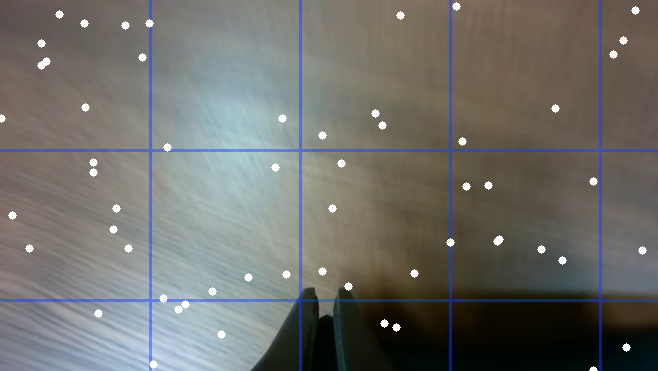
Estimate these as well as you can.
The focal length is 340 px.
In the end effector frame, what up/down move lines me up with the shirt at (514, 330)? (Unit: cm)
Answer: Down by 3.6cm
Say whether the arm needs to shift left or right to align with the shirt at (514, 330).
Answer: Right
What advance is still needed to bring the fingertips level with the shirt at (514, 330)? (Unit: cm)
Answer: 2.1cm
